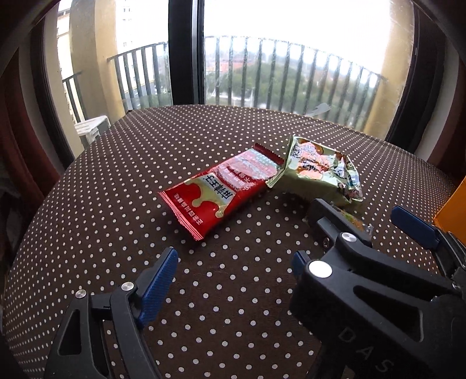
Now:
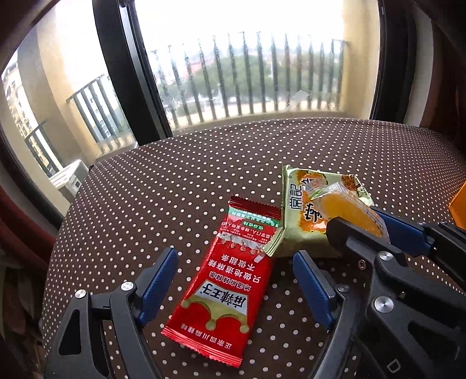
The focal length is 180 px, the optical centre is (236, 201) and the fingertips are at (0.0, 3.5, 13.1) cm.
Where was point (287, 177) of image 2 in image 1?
[293, 140]
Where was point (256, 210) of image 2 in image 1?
[267, 155]
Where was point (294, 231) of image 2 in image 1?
[292, 171]
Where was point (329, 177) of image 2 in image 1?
[326, 149]
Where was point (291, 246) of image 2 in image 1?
[288, 181]
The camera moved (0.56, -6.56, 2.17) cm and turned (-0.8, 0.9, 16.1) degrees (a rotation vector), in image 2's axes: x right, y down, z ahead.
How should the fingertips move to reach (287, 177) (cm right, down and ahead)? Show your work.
Same point in image 1: (293, 140)
Lens distortion: too large to triangulate
Estimated depth: about 14.0 cm
Right of the camera = (x - centre x) * depth / focal length = (287 - 236) * 14.0 / 180 = 4.0 cm
Down from the camera = (y - centre y) * depth / focal length = (177 - 201) * 14.0 / 180 = -1.9 cm
From the fingertips = (right, down, depth) - fingertips = (4.0, -1.9, 14.0) - (0.0, 3.5, 13.1) = (4.0, -5.4, 0.9) cm
Between the fingers? no
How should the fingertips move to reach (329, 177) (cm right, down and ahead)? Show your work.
Same point in image 1: (326, 149)
Lens distortion: too large to triangulate
Estimated depth: about 13.8 cm
Right of the camera: about 8.0 cm
Down from the camera: about -2.1 cm
From the fingertips = (right, down, depth) - fingertips = (8.0, -2.1, 13.8) - (0.0, 3.5, 13.1) = (8.0, -5.6, 0.7) cm
Between the fingers? no
